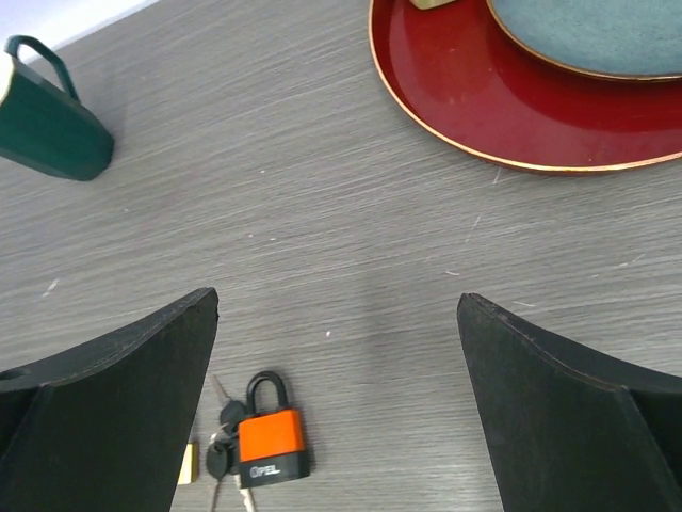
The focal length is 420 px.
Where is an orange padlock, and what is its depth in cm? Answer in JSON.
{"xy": [273, 452], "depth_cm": 26.4}
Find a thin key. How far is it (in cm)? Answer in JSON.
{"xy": [245, 493], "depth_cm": 28.2}
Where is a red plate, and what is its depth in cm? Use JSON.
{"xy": [517, 111], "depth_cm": 28.3}
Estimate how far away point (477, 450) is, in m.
0.242
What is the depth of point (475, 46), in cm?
30.8
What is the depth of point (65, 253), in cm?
42.0
